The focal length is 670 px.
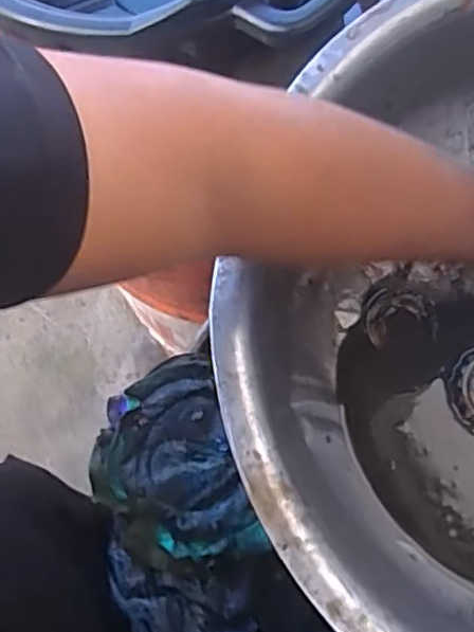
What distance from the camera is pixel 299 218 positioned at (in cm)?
31.2

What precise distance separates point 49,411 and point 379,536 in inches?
46.51

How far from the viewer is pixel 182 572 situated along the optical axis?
47.9 cm

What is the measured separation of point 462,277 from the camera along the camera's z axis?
0.550 meters

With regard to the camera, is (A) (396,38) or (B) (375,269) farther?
(B) (375,269)

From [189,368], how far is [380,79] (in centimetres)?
26.3

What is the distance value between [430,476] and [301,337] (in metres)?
0.143

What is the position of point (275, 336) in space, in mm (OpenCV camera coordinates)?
(29, 15, 491)

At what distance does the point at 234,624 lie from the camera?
480 millimetres

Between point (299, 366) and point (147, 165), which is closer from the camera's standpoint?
point (147, 165)

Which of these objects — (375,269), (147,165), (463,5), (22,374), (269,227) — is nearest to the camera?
(147,165)

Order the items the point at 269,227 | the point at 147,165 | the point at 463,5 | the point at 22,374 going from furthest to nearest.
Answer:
the point at 22,374
the point at 463,5
the point at 269,227
the point at 147,165

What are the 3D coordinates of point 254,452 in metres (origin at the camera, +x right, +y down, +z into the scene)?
(0.011, 0.079, 0.393)

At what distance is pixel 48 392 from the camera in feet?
5.073

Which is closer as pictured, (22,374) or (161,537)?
(161,537)

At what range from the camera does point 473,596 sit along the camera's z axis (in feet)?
1.522

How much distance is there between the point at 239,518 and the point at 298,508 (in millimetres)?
117

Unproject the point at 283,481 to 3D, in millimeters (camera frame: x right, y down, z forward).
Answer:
(28, 96, 392)

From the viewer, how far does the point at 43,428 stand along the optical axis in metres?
1.514

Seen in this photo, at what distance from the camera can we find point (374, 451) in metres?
0.521

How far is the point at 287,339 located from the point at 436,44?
0.247 m

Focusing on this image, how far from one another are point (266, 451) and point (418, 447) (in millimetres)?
171

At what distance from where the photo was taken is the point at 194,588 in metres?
0.480
